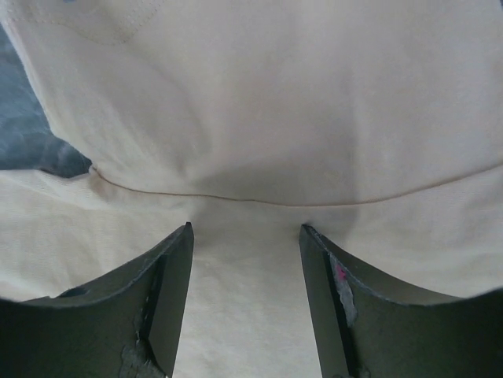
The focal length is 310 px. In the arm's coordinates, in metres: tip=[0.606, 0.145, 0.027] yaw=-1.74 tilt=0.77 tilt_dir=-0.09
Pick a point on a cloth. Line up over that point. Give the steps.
Cloth: at (250, 121)
Going straight down, the gripper lands at: (247, 229)
Error right in the picture ≈ 0.003 m
Error up in the picture ≈ 0.053 m
Picture right, in the arm's axes = (cos(yaw), sin(yaw)) = (cos(-1.74), sin(-1.74)) = (-0.168, -0.986)
Picture up, in the arm's axes = (-sin(yaw), cos(yaw)) = (0.986, -0.168)
Move = error right · picture right + error up · picture up = 0.003 · (-0.168, -0.986) + 0.053 · (0.986, -0.168) = (0.052, -0.012) m
Goal = tip + move = (0.606, 0.145) + (0.052, -0.012) = (0.658, 0.133) m
Length of the move = √(0.052² + (-0.012)²) = 0.053 m
Already lined up (within 0.02 m)? 0.053 ≥ 0.02, so no
